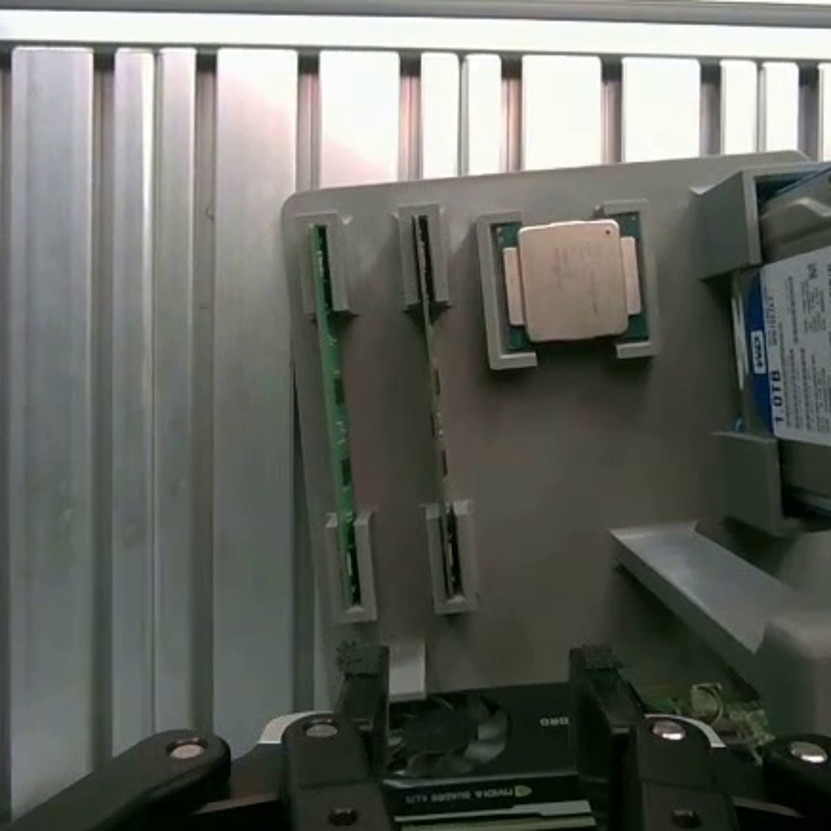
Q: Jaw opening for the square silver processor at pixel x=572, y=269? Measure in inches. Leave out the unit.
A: 2.0
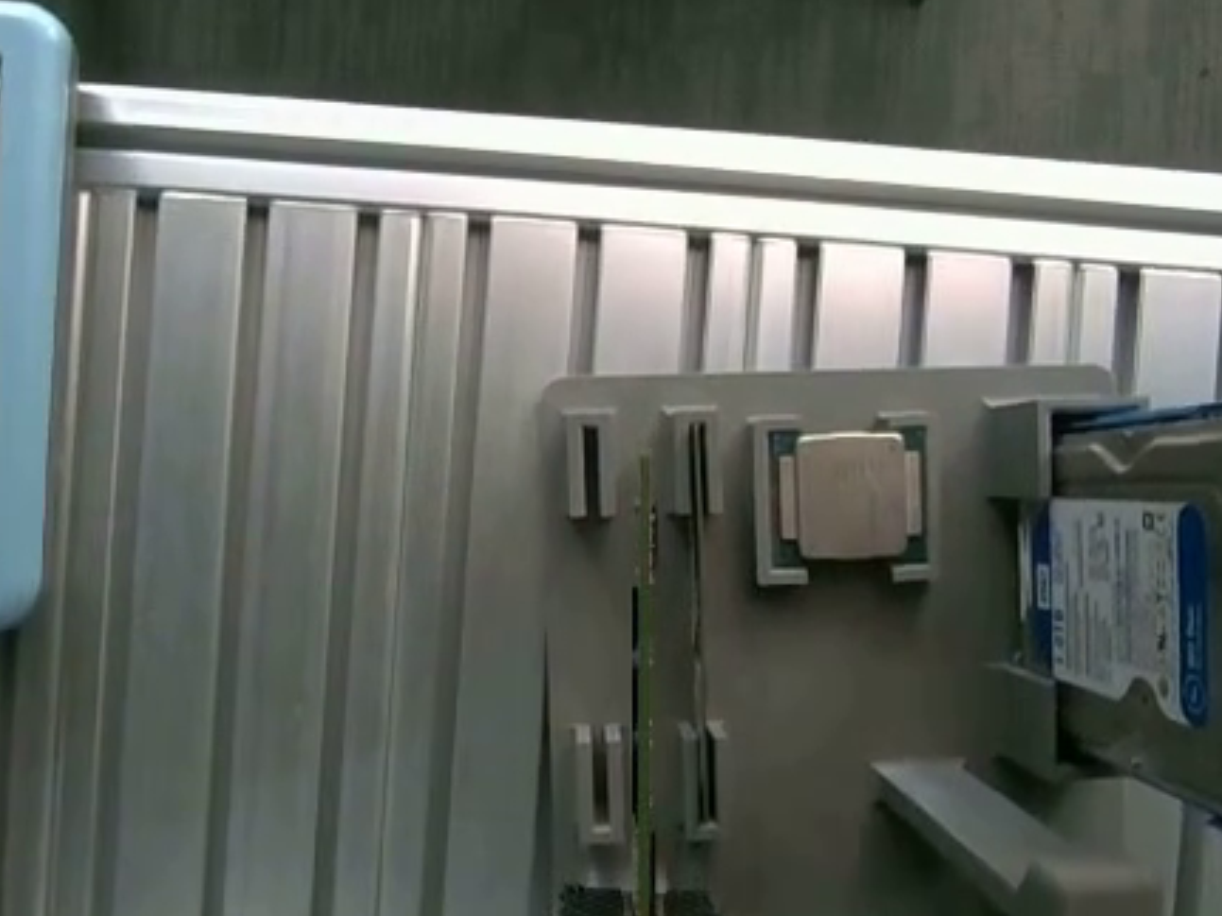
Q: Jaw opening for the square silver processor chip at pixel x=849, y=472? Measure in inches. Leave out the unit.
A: 1.6
